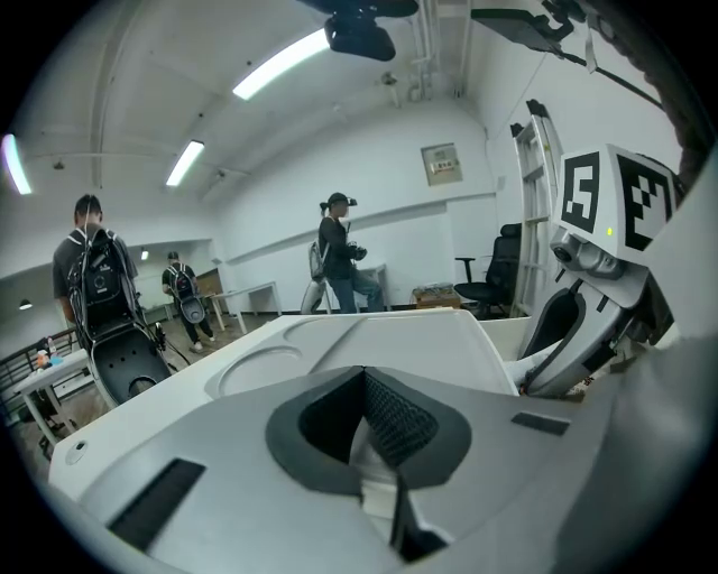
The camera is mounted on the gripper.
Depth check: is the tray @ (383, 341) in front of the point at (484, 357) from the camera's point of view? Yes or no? No
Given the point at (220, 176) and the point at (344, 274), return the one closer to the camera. point at (344, 274)
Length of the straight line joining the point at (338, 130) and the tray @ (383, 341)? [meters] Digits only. 3.07
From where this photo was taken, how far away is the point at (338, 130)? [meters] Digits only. 2.06
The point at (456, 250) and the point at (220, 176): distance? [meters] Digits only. 4.06
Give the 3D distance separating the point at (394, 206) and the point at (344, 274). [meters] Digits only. 1.25
